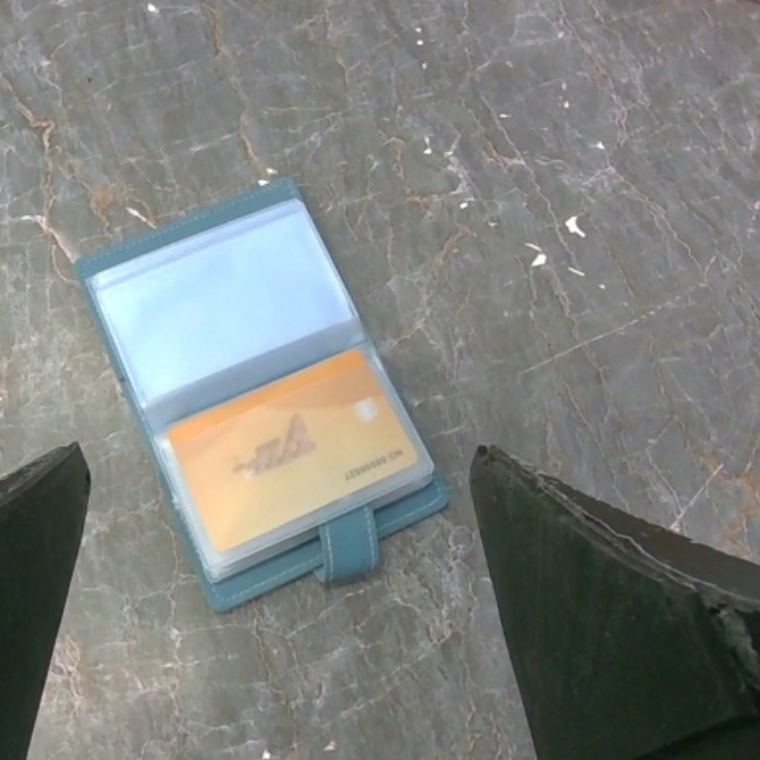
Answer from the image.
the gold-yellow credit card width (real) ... 52 mm.
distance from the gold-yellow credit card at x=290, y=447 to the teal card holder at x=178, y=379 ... 52 mm.
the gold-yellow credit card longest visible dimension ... 86 mm.
